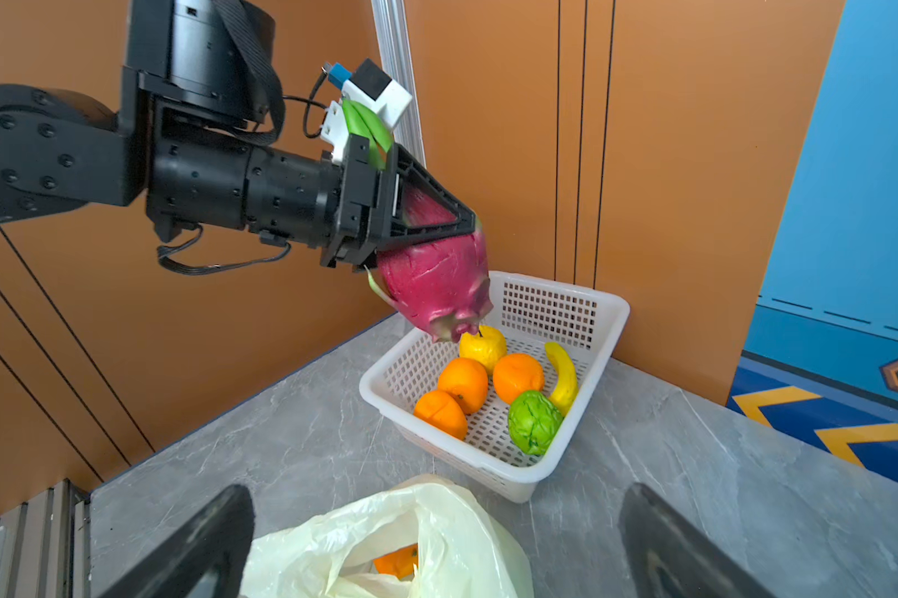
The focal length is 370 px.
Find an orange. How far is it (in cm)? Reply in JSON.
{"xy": [464, 377], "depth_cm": 53.5}
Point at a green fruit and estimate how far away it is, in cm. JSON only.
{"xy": [534, 418], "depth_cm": 45.7}
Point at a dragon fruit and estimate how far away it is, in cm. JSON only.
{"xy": [434, 275], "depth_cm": 31.3}
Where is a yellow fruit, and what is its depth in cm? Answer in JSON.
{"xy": [486, 347], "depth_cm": 58.5}
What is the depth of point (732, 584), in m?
0.06
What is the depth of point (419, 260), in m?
0.31
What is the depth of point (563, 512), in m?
0.42
